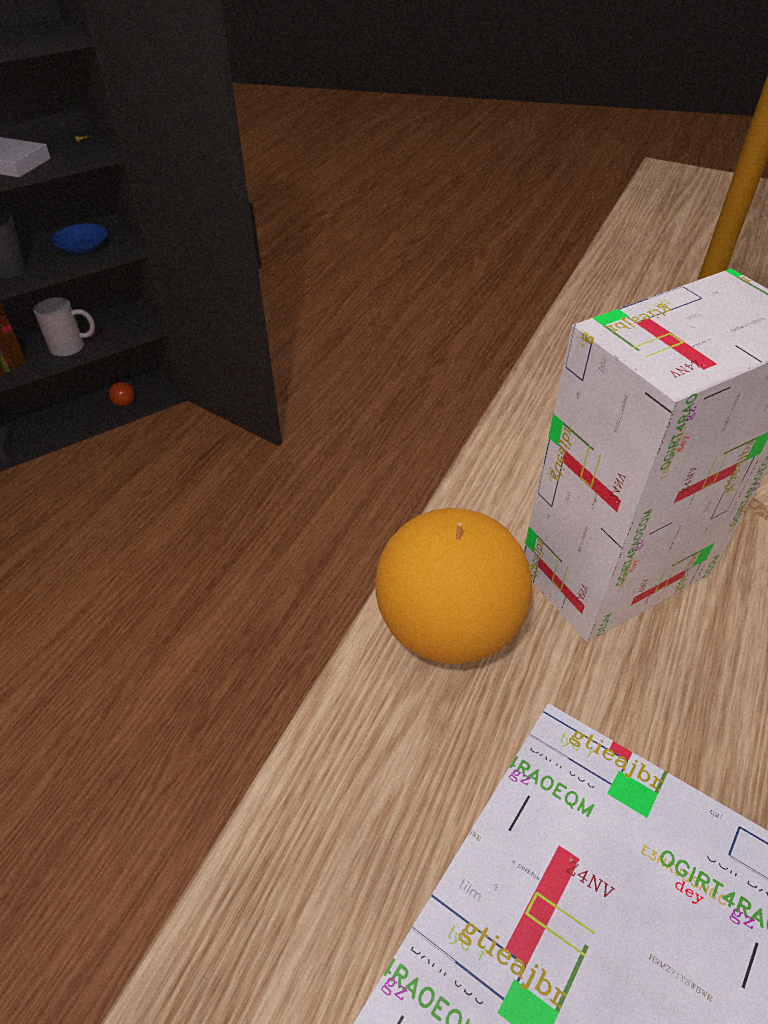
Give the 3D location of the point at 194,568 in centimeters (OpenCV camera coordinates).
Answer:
(-36.7, 11.0, 141.1)

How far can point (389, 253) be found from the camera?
88.85 inches

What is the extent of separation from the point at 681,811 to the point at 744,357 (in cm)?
20.9

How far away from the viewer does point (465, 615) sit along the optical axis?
0.346 m

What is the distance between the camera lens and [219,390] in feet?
5.402

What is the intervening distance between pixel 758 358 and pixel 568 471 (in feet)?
0.319

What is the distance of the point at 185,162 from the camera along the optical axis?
1.261m

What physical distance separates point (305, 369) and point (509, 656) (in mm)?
1538

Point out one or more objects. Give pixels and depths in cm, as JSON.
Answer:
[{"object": "box", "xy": [651, 450], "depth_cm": 30.2}]

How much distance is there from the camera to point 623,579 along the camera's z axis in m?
0.371

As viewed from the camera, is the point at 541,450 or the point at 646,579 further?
the point at 541,450

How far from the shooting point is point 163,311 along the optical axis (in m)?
1.581

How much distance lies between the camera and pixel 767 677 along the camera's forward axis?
39.0 centimetres

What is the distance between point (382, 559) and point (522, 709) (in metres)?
0.107

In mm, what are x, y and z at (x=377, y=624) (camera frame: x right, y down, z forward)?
(-4, 64, 414)

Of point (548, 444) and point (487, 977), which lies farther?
point (548, 444)

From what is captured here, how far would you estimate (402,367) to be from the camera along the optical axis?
1.854 m
